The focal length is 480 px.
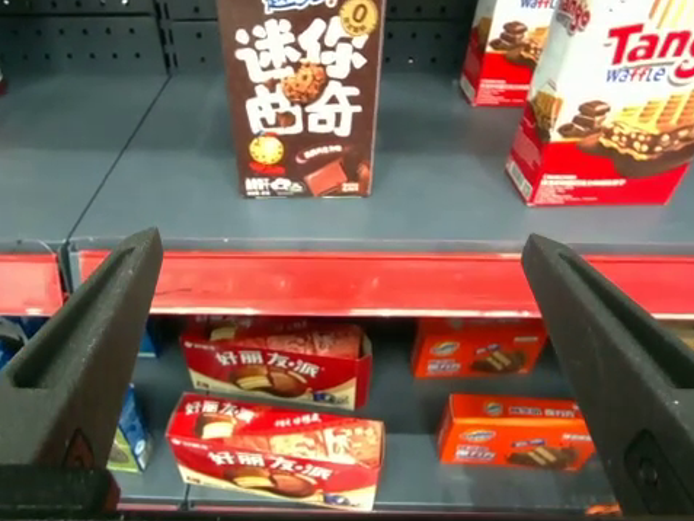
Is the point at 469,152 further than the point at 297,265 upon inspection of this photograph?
Yes

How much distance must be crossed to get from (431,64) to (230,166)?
24.4cm

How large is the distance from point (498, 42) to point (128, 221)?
0.297 meters

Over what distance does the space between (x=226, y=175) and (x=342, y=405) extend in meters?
0.386

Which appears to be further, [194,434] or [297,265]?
[194,434]

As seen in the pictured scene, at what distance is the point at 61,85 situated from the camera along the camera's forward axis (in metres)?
0.446

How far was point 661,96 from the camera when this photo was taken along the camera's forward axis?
25.8 cm

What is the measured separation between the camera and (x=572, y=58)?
24.4cm

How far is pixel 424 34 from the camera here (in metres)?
0.449

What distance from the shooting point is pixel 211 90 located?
0.438 m

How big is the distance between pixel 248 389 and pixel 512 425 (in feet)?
1.063

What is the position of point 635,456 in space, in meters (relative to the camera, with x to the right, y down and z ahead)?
(0.048, 0.033, 0.082)

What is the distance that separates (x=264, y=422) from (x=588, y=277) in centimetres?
44.3

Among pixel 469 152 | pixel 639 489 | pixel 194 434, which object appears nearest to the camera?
pixel 639 489

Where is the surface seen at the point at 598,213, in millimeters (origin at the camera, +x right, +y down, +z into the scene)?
(149, -28, 293)

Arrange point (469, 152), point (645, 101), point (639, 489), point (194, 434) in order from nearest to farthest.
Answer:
point (639, 489), point (645, 101), point (469, 152), point (194, 434)

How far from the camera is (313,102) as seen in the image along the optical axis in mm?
256

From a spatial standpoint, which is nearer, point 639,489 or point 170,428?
point 639,489

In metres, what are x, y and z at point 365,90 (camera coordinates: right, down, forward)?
(0.009, -0.090, 0.252)

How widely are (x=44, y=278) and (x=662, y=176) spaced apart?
36.8 cm

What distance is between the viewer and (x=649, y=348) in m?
0.089

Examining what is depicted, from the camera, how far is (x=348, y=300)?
0.273 meters

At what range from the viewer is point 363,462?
0.469 meters
